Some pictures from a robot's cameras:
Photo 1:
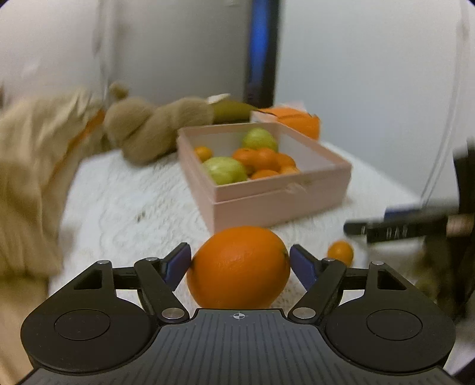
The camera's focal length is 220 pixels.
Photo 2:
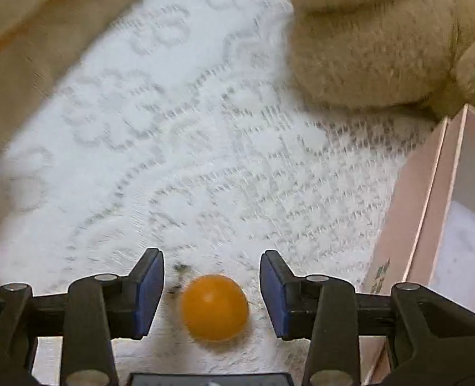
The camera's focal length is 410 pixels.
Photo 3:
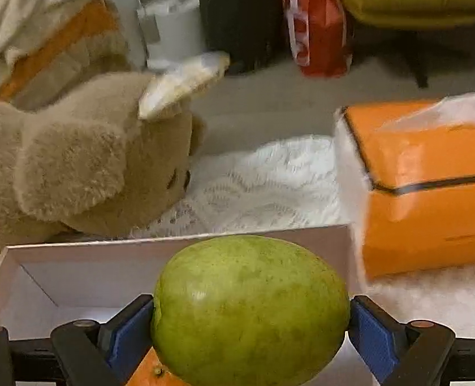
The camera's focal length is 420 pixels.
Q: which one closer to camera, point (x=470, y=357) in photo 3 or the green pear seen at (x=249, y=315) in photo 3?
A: point (x=470, y=357) in photo 3
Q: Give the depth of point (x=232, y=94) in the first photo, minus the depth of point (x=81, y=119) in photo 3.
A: 169.0 cm
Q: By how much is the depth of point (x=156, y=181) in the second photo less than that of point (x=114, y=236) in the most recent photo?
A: 6.6 cm
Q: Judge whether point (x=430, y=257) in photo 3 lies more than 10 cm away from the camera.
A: yep
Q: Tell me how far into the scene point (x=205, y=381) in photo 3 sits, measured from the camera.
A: 11.2 cm
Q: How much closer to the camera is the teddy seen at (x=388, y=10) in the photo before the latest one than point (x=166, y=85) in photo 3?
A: 6.2 cm
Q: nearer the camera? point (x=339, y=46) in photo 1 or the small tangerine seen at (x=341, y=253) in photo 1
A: the small tangerine seen at (x=341, y=253) in photo 1
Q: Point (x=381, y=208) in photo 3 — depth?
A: 20.4 cm
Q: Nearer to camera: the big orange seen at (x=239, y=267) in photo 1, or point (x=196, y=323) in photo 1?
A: point (x=196, y=323) in photo 1
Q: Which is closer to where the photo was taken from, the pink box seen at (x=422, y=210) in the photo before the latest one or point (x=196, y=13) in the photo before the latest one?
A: the pink box seen at (x=422, y=210) in the photo before the latest one
